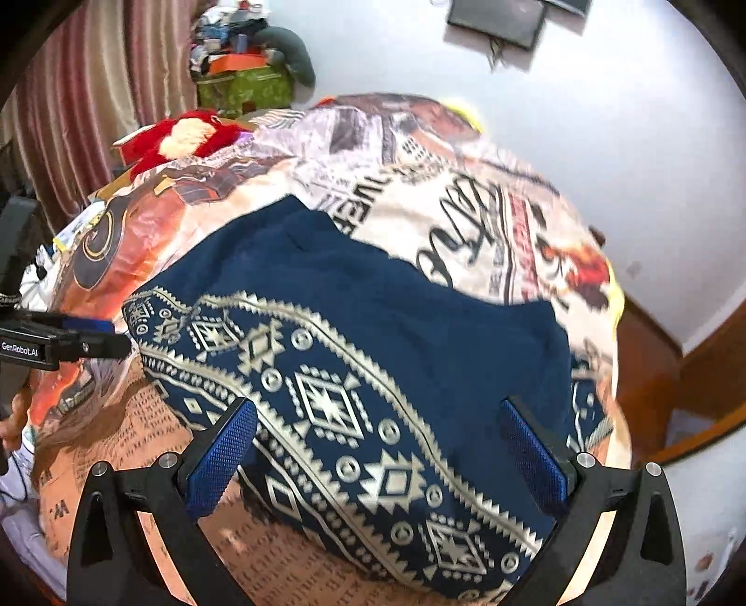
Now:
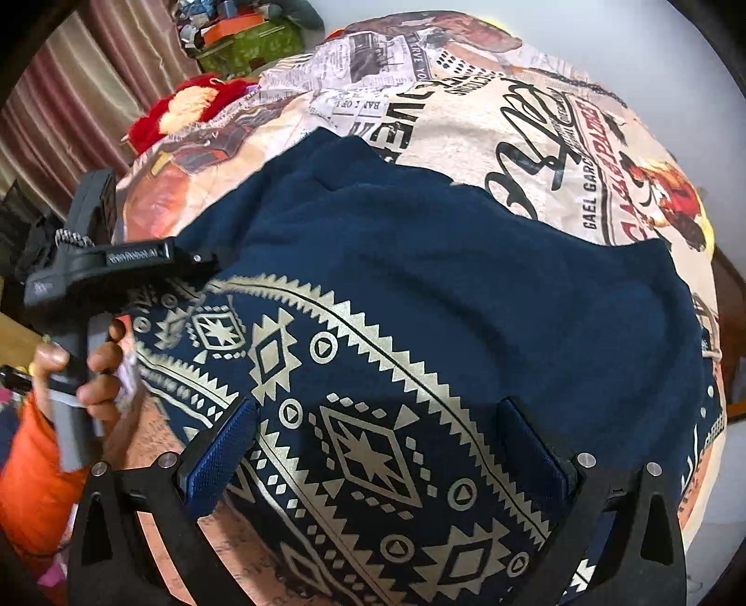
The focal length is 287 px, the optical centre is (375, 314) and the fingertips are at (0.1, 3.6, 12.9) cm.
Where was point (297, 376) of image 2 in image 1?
[280, 358]
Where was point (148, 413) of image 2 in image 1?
[140, 386]
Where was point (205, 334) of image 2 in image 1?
[204, 338]
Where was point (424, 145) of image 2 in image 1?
[376, 223]
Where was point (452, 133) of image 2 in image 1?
[399, 216]
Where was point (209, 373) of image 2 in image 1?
[207, 364]
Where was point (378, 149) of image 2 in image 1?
[340, 221]
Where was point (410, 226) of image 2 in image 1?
[359, 279]
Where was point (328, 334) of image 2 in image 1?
[306, 332]
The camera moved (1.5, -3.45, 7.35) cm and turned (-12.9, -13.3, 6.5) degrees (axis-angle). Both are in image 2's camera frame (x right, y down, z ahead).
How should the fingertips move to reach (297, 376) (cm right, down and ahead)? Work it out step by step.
Match in image 1: (280, 358)
Lens distortion: small
With the camera's turn undone = (280, 358) rotated by (12.9, 13.3, -6.5) degrees = (352, 299)
Shift in y = 299 - 376 = -77 px
Pixels from centre = 299 - 314 = -15 px
Depth = (focal length * move down - pixels from centre * move ahead) / shift = (287 * (-3.45) - (-15) * 7.35) / (-77) = (-990.15 - (-110.25)) / (-77) = -879.9 / (-77) = 11.4 cm
Right of the camera ~ -3.2 cm
Down from the camera ~ 2.6 cm
Offset = (right, down, depth) - fingertips = (-3.2, 2.6, 11.4) - (0.1, 3.6, 12.9) = (-3.3, -1.0, -1.5) cm
Is that point where the fingertips would close? maybe
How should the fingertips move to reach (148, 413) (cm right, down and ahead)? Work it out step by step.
Match in image 1: (140, 386)
Lens distortion: noticeable, but triangulation still works here
With the camera's turn undone = (140, 386) rotated by (12.9, 13.3, -6.5) degrees = (245, 333)
Shift in x = 245 - 148 = 97 px
Pixels from centre = 245 - 375 = -130 px
Depth = (focal length * move right - pixels from centre * move ahead) / shift = (287 * 1.5 - (-130) * 7.35) / 97 = (430.5 - (-955.5)) / 97 = 1386 / 97 = 14.3 cm
Right of the camera ~ -15.7 cm
Down from the camera ~ 6.8 cm
Offset = (right, down, depth) - fingertips = (-15.7, 6.8, 14.3) - (0.1, 3.6, 12.9) = (-15.8, 3.2, 1.4) cm
Is that point where the fingertips would close? no
